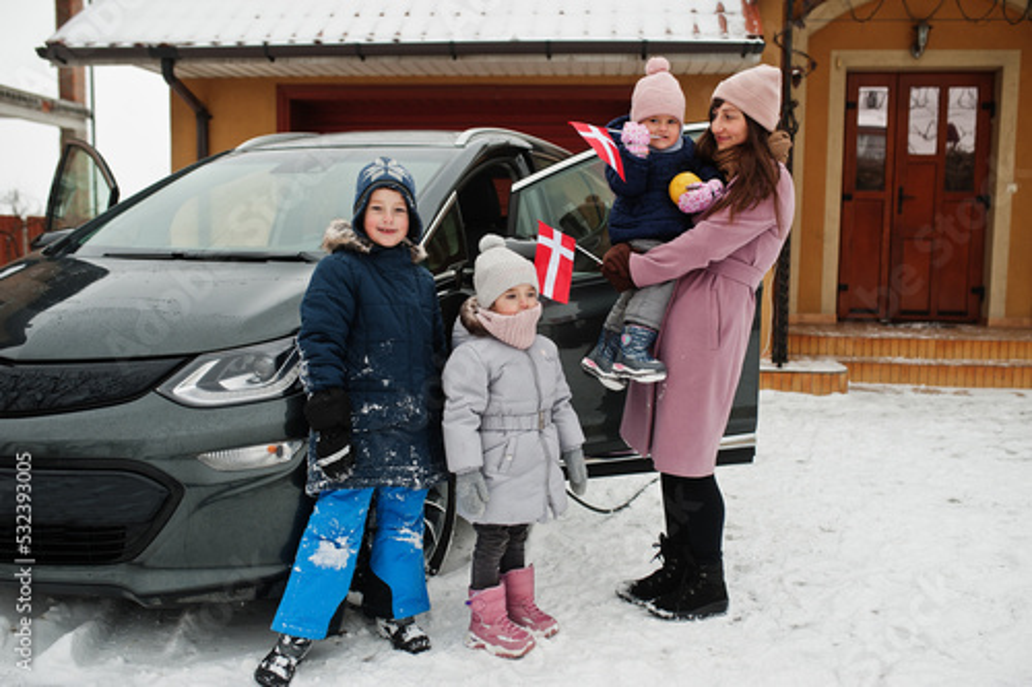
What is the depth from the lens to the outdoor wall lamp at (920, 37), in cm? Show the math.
Edges: (924, 20), (916, 58)
True size across the line of sight: about 38.8 cm
Apparent size = sqrt((924 - 916)^2 + (58 - 20)^2) = 39 px
Focal length: about 840 px
Distance = focal length * true size / apparent size = 840 * 38.8 / 39 = 835.7 cm
